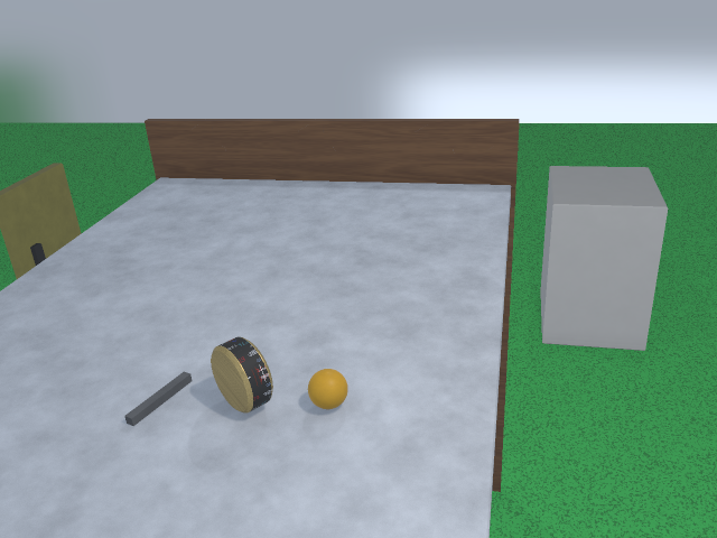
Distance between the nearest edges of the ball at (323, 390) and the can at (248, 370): 4.0 cm
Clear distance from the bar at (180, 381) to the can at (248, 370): 5.3 cm
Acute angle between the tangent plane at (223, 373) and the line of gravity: 0 degrees
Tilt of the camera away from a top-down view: 63 degrees
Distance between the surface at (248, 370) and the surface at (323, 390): 8.8 cm
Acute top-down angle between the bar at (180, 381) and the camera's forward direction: 32 degrees
